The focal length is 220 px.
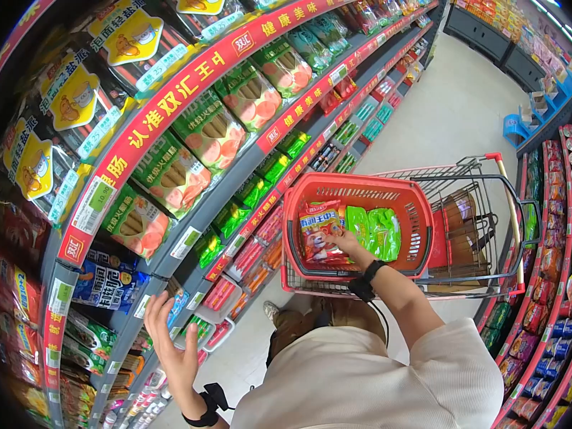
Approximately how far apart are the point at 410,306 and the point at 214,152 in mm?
479

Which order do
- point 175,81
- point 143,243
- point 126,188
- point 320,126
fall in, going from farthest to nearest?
1. point 320,126
2. point 143,243
3. point 126,188
4. point 175,81

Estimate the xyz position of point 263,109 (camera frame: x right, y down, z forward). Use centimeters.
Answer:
(-5.0, -22.7, 43.9)

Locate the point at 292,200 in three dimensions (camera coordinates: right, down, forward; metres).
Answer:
(0.021, -0.040, 0.652)

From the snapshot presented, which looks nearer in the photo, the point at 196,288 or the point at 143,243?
the point at 143,243

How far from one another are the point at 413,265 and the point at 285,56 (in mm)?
708

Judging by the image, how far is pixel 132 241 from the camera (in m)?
0.364

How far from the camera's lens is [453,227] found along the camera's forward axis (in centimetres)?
65.0

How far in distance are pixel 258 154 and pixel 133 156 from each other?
0.293 m

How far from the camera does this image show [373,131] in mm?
1230

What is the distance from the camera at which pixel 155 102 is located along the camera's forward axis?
0.215 meters

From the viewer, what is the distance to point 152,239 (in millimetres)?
399

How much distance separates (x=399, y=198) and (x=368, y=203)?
0.117 m

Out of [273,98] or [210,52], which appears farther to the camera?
[273,98]

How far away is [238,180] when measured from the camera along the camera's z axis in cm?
48.0

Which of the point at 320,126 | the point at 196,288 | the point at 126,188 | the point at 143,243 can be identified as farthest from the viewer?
the point at 320,126

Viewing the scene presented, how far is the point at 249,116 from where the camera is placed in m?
0.431

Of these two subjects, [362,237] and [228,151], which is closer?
[228,151]

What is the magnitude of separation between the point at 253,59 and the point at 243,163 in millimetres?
248

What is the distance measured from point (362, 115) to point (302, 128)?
0.504 metres

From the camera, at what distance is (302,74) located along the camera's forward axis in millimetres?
453

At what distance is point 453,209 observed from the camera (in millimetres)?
644

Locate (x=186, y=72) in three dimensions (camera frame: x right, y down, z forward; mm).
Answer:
(-133, -185, 222)
